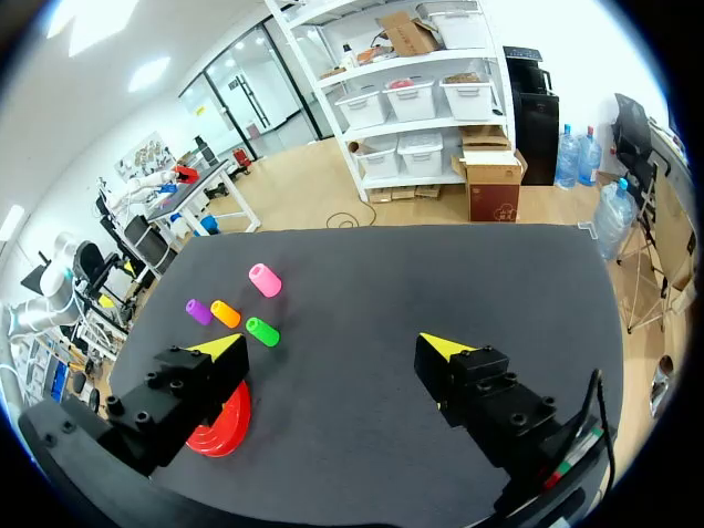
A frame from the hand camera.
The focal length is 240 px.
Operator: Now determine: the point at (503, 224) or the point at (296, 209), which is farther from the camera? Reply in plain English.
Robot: Comparing the point at (503, 224) with the point at (296, 209), the object at greater depth is the point at (296, 209).
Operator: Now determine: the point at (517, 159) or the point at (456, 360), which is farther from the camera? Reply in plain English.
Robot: Comparing the point at (517, 159) with the point at (456, 360), the object at greater depth is the point at (517, 159).
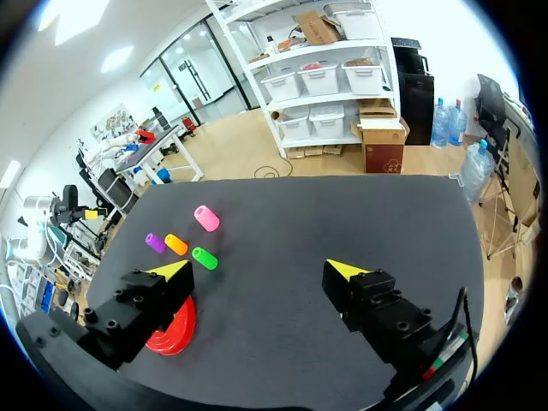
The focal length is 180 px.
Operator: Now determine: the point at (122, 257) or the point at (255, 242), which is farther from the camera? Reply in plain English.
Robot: Comparing the point at (122, 257) with the point at (255, 242), the object at greater depth is the point at (122, 257).
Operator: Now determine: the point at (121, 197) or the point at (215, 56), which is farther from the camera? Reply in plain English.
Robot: Comparing the point at (121, 197) with the point at (215, 56), the object at greater depth is the point at (215, 56).
